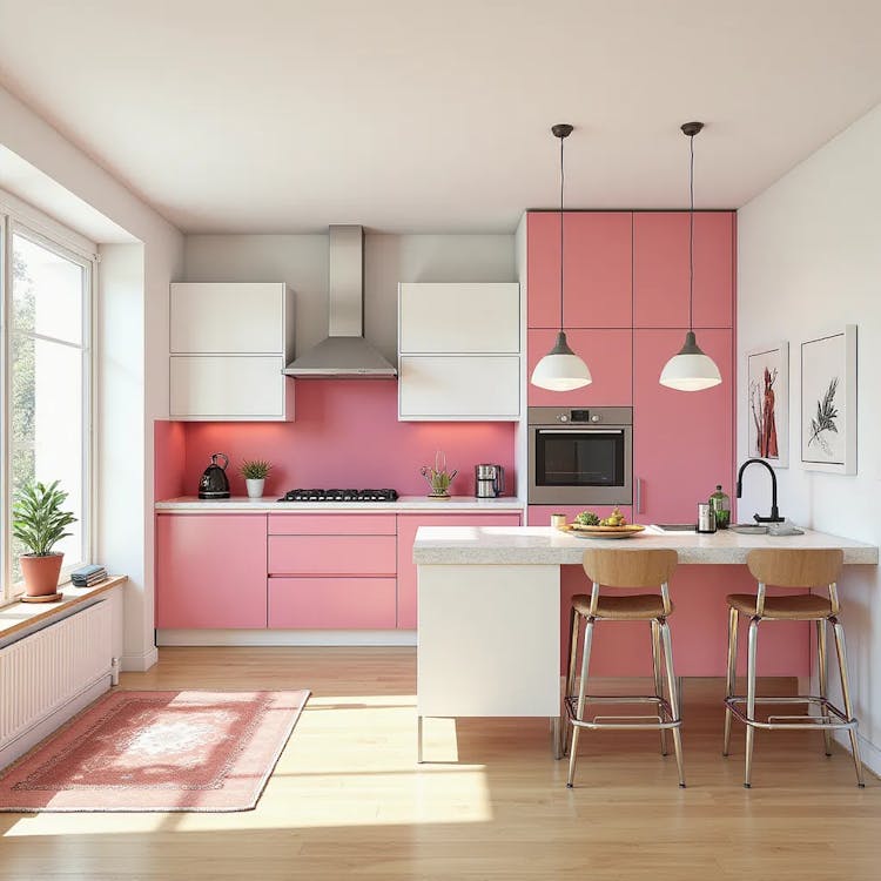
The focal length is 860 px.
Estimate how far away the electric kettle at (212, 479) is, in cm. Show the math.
Edge pixels: (215, 453), (215, 499)
Actual size ≈ 31.1 cm
Size in the image = 499 - 453 = 46 px
Distance = focal length · actual size / size in the image = 860 · 31.1 / 46 = 581.4 cm
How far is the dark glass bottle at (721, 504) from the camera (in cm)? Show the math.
Edge pixels: (716, 485), (727, 528)
Actual size ≈ 21.6 cm
Size in the image = √((727 - 716)² + (528 - 485)²) = 44 px
Distance = focal length · actual size / size in the image = 860 · 21.6 / 44 = 422.2 cm
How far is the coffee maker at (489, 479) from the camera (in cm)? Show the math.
Edge pixels: (489, 463), (489, 498)
Actual size ≈ 23.6 cm
Size in the image = 498 - 463 = 35 px
Distance = focal length · actual size / size in the image = 860 · 23.6 / 35 = 579.9 cm
